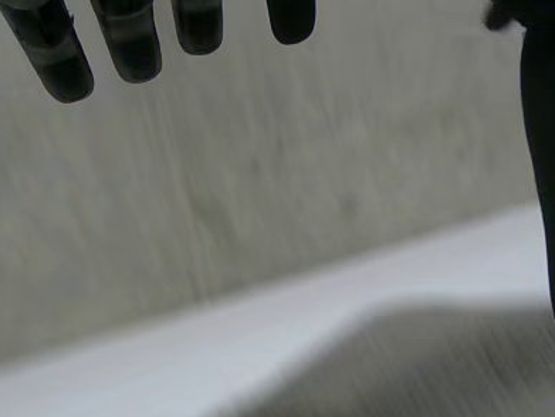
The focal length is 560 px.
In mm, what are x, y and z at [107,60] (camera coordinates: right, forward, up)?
(-180, 616, 156)

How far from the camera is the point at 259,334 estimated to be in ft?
1.871

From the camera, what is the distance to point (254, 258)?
68.3cm

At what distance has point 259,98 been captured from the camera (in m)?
0.684

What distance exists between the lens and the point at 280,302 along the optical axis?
25.17 inches

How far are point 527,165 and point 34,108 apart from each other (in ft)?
2.256

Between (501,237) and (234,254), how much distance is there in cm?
36.0

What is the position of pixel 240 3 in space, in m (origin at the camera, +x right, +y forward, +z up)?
(-0.042, 0.674, 0.239)

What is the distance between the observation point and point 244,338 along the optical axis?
56.4cm

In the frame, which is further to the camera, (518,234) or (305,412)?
(518,234)

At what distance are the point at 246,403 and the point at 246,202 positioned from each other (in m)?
0.283

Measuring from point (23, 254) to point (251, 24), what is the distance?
0.364m

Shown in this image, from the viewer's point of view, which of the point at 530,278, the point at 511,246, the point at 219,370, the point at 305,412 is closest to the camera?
the point at 305,412

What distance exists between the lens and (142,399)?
0.480 meters

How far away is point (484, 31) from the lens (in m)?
0.815

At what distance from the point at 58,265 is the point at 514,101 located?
2.217ft

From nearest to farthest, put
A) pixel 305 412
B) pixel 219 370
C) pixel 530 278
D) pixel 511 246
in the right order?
pixel 305 412 → pixel 219 370 → pixel 530 278 → pixel 511 246

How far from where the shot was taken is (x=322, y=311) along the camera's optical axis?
0.601 meters

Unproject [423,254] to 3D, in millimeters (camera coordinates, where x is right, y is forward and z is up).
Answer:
(191, 716, -61)

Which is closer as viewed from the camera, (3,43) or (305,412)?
(305,412)

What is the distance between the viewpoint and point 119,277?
624 millimetres

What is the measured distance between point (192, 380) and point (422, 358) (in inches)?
8.18

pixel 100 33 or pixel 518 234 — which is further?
pixel 518 234
